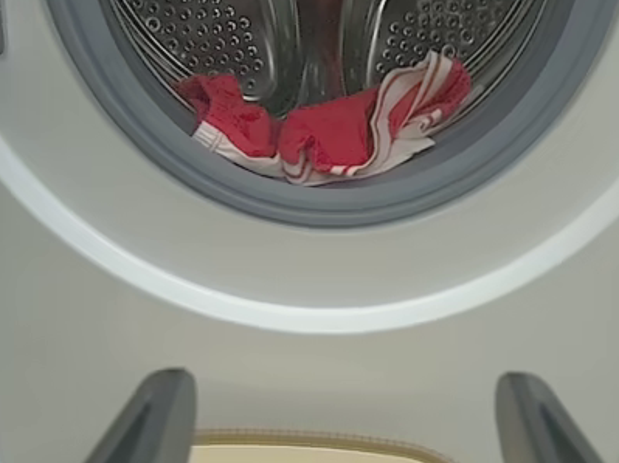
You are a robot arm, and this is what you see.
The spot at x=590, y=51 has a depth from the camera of 42 cm.
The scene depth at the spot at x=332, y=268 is 49 cm.
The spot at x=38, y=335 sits 50 cm from the camera.
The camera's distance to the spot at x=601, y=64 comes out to 42 cm.
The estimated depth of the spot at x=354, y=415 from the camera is 54 cm.
